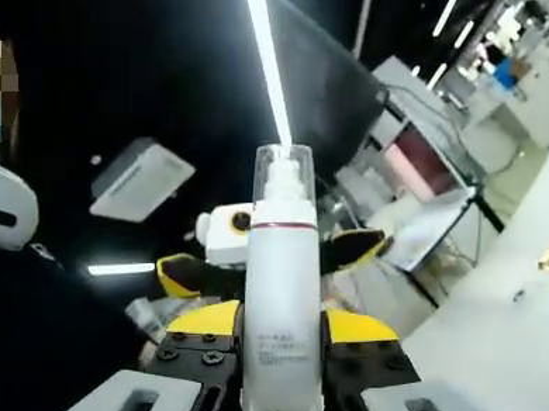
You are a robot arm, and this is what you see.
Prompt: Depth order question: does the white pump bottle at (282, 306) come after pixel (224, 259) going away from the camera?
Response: No

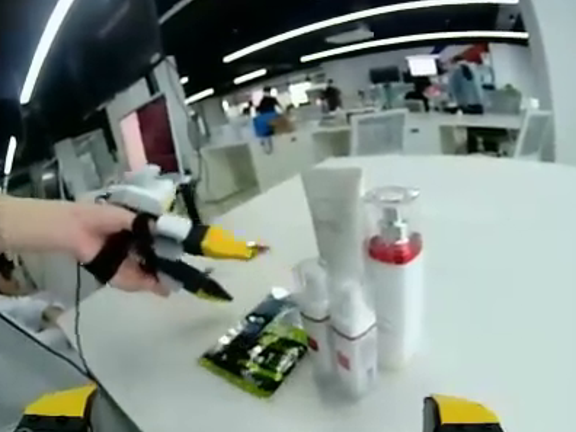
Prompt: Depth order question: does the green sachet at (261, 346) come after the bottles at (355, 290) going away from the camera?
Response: Yes

